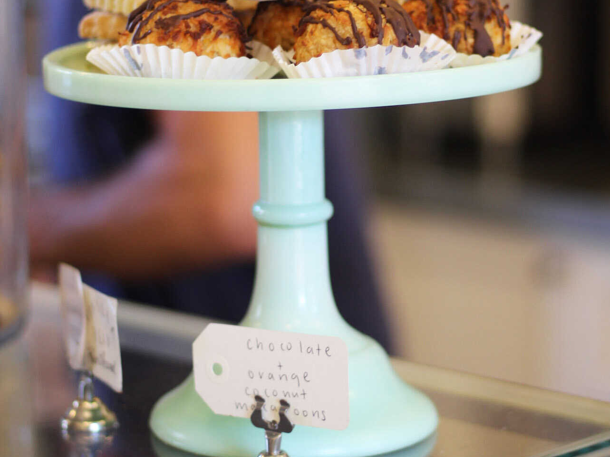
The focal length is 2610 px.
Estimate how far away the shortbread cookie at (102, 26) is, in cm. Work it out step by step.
Endpoints: (78, 24), (124, 30)
True span ≈ 2.4 cm
Span in pixels = √((124 − 78)² + (30 − 24)²) = 46 px
Depth = focal length × true span / span in pixels = 2610 × 2.4 / 46 = 136.2 cm
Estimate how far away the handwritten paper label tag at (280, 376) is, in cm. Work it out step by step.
Endpoints: (193, 369), (348, 385)
True span ≈ 7.3 cm
Span in pixels = √((348 − 193)² + (385 − 369)²) = 156 px
Depth = focal length × true span / span in pixels = 2610 × 7.3 / 156 = 122.1 cm
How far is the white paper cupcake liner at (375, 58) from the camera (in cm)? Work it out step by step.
Endpoints: (275, 65), (454, 48)
True span ≈ 8.5 cm
Span in pixels = √((454 − 275)² + (65 − 48)²) = 180 px
Depth = focal length × true span / span in pixels = 2610 × 8.5 / 180 = 123.2 cm
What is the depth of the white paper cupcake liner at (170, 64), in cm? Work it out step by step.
Endpoints: (86, 57), (277, 69)
True span ≈ 9.1 cm
Span in pixels = √((277 − 86)² + (69 − 57)²) = 191 px
Depth = focal length × true span / span in pixels = 2610 × 9.1 / 191 = 124.4 cm
